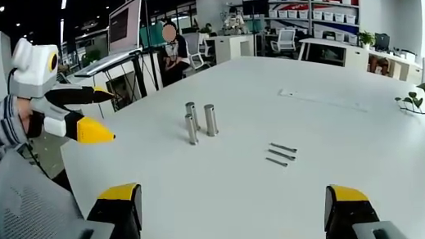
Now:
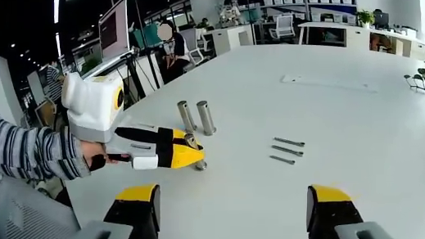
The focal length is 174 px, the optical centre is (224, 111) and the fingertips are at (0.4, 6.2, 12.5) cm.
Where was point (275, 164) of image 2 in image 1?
[269, 167]
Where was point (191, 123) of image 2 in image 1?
[195, 123]
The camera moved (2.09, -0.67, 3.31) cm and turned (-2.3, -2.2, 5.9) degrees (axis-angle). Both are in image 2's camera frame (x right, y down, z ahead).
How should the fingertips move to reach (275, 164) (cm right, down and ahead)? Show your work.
Same point in image 1: (269, 167)
Lens distortion: too large to triangulate
Depth ≈ 23.3 cm
Right of the camera ≈ 7.3 cm
Down from the camera ≈ 7.6 cm
From the fingertips = (right, down, depth) - fingertips = (7.3, 7.6, 23.3) - (0.4, 6.2, 12.5) = (6.9, 1.4, 10.8) cm
Between the fingers? no
